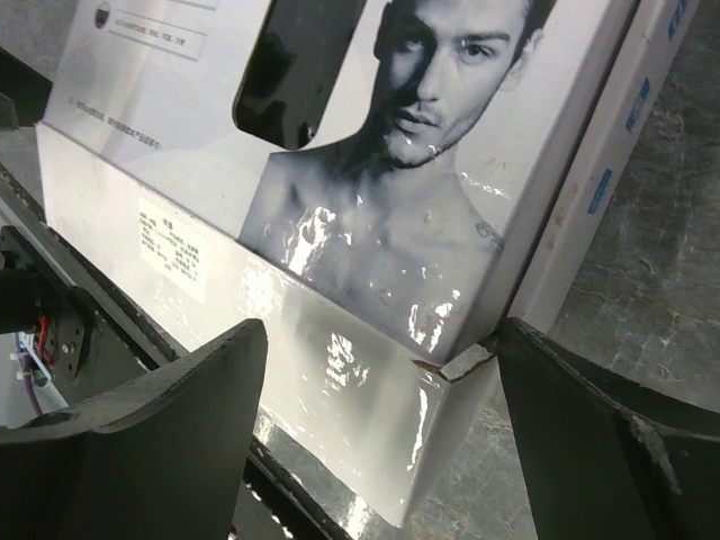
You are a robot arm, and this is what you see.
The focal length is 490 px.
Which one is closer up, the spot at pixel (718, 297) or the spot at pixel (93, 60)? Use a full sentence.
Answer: From the camera's viewpoint, the closer of the spot at pixel (718, 297) and the spot at pixel (93, 60) is the spot at pixel (718, 297).
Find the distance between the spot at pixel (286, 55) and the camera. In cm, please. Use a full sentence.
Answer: The range from the camera to the spot at pixel (286, 55) is 16.8 cm.
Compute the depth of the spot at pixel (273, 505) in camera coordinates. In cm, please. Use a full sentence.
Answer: In camera coordinates, the spot at pixel (273, 505) has a depth of 32.3 cm.
